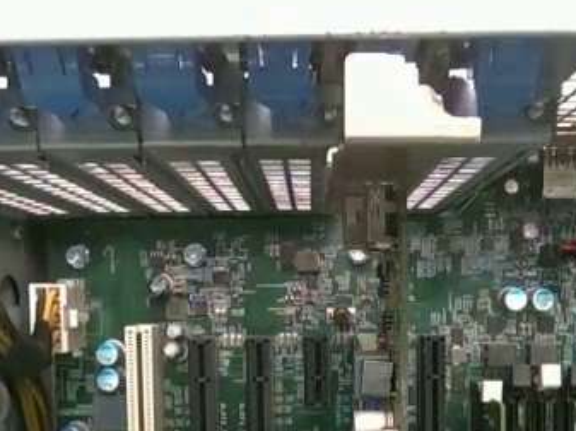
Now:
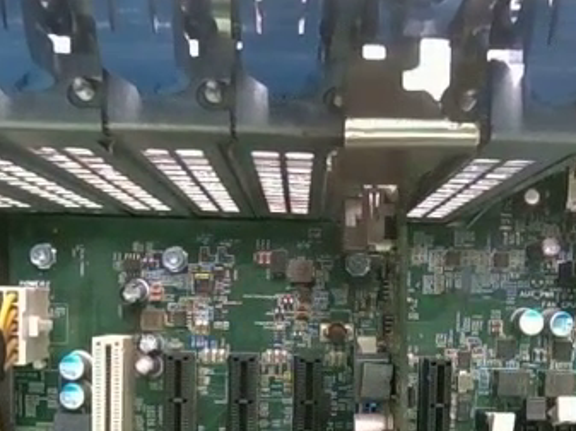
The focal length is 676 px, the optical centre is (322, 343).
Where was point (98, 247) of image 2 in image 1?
[126, 246]
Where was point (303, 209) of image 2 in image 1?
[306, 206]
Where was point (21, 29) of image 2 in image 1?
[75, 72]
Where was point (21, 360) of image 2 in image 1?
[63, 348]
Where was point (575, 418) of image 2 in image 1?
[557, 383]
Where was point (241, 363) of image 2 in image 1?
[257, 345]
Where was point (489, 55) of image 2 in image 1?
[450, 73]
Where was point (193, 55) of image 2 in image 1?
[210, 84]
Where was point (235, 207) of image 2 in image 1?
[246, 207]
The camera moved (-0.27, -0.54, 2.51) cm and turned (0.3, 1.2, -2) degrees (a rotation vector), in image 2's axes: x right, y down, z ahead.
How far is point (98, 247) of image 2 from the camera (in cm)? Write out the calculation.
In image 1: (126, 246)
Lens distortion: small
With the camera's turn undone = (126, 246) rotated by (-0.3, -1.2, 2) degrees = (114, 242)
Disparity in x = 114 - 98 = 16 px
Pixels from centre = 114 - 322 = -208 px
Depth = (focal length * move right - pixels from centre * move ahead) / disparity = (676 * (-0.27) - (-208) * 2.51) / 16 = (-182.52 - (-522.08)) / 16 = 339.56 / 16 = 21.2 cm
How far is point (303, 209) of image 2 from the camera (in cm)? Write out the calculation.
In image 1: (306, 206)
Lens distortion: small
With the camera's turn undone = (306, 206) rotated by (-0.3, -1.2, 2) degrees = (297, 209)
Disparity in x = 297 - 303 = -6 px, too small to triangulate
Depth ≈ 19.5 cm
